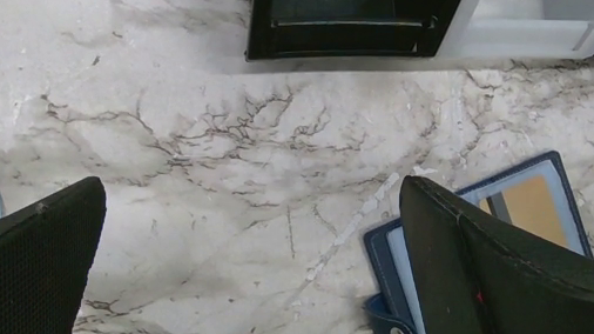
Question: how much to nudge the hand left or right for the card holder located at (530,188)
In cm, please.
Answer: Right: 18.3 centimeters.

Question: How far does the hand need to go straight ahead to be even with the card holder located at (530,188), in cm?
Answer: 10.7 centimeters.

